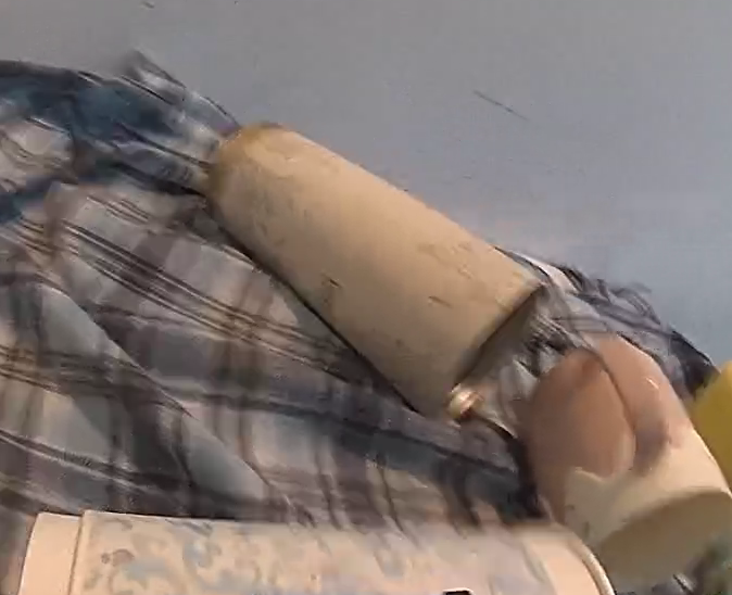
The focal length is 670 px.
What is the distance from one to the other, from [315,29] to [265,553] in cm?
37.8

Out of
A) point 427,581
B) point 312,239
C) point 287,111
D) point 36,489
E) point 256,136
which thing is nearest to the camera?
point 427,581

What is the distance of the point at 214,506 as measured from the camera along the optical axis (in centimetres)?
20.8

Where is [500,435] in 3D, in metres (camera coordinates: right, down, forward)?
(0.065, 0.063, 0.308)

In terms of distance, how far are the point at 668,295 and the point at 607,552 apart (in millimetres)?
554

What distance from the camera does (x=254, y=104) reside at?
44.3 cm

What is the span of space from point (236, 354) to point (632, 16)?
1.440 ft

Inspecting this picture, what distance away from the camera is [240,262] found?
328mm

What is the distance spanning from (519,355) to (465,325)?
0.154 metres

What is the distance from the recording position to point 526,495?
0.991ft

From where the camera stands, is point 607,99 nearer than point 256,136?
No

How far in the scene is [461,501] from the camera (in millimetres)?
287

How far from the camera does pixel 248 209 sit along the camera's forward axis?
0.334 m

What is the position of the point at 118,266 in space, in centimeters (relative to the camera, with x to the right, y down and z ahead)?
(-11.0, -1.6, 28.7)

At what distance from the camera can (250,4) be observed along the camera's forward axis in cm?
39.7

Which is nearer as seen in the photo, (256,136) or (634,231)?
(256,136)

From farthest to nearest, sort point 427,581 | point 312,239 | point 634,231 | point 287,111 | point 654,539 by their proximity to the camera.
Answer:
point 634,231 > point 287,111 > point 312,239 > point 654,539 > point 427,581

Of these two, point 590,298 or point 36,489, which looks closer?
point 36,489

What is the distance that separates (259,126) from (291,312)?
0.108 m

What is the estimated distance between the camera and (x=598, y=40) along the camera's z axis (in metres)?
0.491

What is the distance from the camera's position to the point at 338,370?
30.2 cm

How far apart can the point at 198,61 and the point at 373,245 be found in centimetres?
20.3

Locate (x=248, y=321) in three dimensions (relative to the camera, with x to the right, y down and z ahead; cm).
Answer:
(-5.4, 1.1, 30.2)
